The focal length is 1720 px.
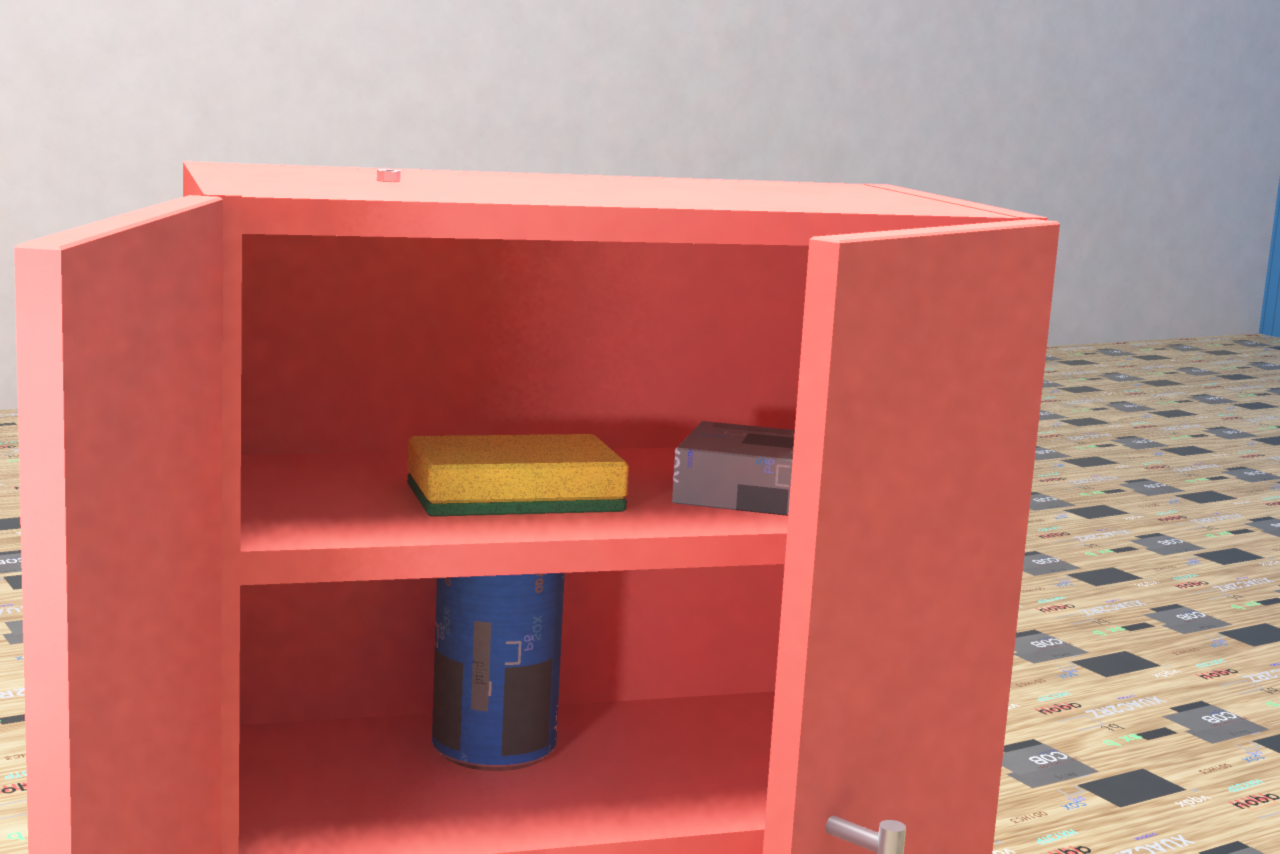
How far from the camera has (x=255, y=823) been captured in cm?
81.2

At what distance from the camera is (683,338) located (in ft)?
3.124

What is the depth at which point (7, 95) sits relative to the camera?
9.601ft

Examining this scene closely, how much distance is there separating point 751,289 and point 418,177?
21.1cm

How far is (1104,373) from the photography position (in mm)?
4035

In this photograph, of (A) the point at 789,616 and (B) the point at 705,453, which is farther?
(B) the point at 705,453

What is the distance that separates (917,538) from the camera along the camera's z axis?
29.37 inches

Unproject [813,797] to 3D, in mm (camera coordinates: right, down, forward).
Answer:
(73, 155, 718)

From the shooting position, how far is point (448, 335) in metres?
0.912

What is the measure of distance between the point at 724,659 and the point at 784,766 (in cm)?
29.6

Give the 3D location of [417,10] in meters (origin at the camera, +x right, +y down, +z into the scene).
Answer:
(-0.426, -0.798, 3.289)

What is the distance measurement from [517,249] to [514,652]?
213 millimetres

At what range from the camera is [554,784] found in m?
0.874

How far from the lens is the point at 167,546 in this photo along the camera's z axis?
0.644 metres

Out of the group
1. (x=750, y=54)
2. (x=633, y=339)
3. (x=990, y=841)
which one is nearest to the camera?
(x=990, y=841)

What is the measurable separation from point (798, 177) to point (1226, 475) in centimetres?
123.6

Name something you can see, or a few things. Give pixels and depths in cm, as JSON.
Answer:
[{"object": "can", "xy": [497, 669], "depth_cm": 86.9}, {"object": "nut", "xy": [388, 175], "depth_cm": 80.5}]

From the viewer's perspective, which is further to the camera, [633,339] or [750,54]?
[750,54]
